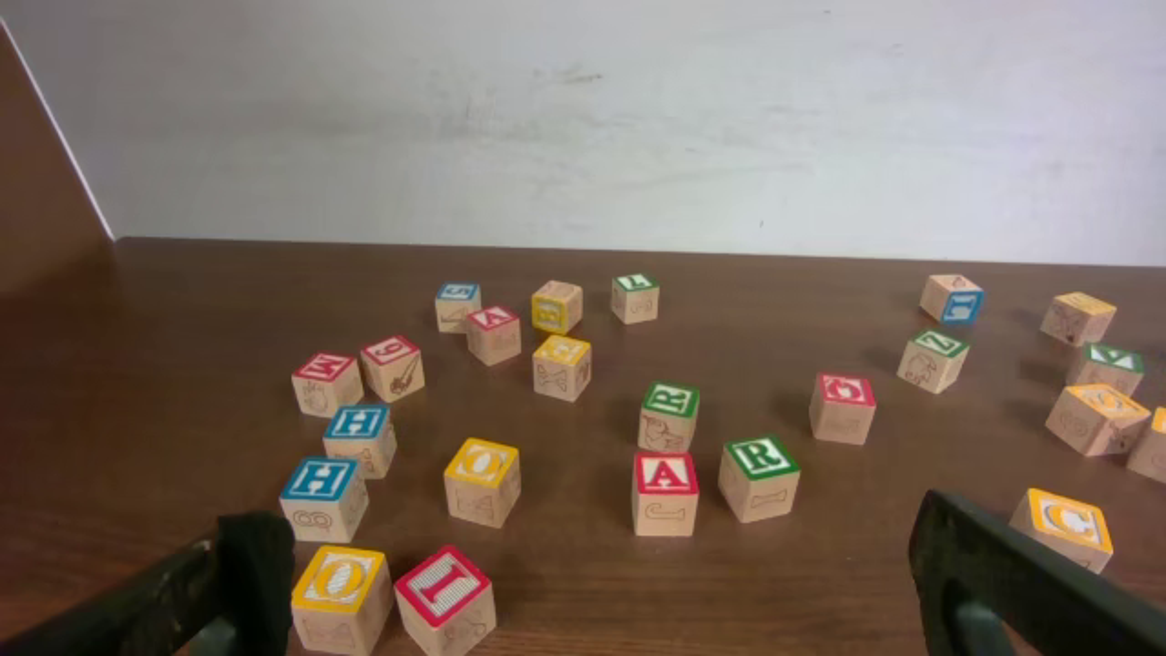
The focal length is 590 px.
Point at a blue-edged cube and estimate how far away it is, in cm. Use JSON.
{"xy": [325, 494], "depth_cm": 28.6}
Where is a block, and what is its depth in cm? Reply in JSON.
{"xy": [1063, 522], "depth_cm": 27.6}
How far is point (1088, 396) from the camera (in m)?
0.358
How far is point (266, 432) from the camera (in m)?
0.369
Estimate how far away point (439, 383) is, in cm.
41.7
